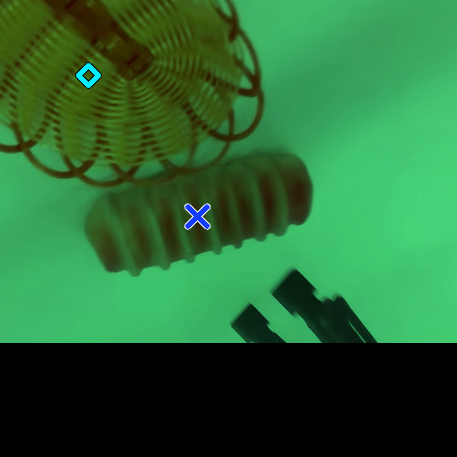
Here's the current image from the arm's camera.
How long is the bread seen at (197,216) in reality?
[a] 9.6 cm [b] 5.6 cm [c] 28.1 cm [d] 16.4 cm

[d] 16.4 cm

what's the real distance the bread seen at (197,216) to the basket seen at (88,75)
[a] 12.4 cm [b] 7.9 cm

[a] 12.4 cm

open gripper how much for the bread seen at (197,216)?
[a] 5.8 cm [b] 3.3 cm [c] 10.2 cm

[a] 5.8 cm

